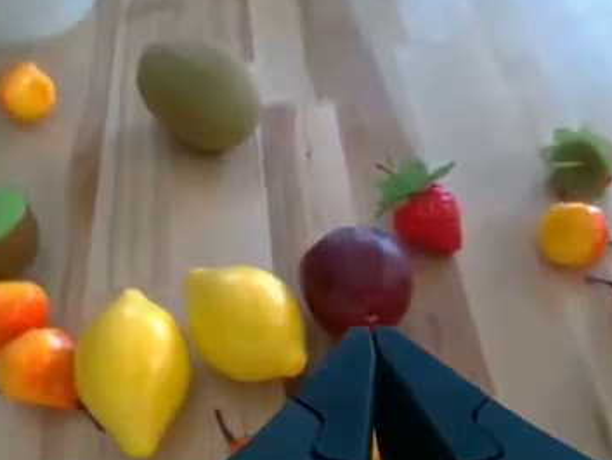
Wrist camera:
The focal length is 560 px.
Which of the lemon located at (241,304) or the small yellow fruit located at (574,231) sits with a smaller gap to the image's upper border? -> the small yellow fruit
If objects in the photo were listed from top to bottom, which of the small yellow fruit located at (574,231) or the lemon would come later? -> the lemon
If a divider were set up midway between the small yellow fruit located at (574,231) and the orange located at (26,85), which compartment would the orange located at (26,85) end up in, from the camera's view: left or right? -> left
Which of the lemon or the small yellow fruit located at (574,231) does not have the other one to its left, from the camera's view? -> the lemon
Which direction would be a mistaken instruction for sliding from the orange located at (26,85) over to the lemon in this image, right or left? -> left
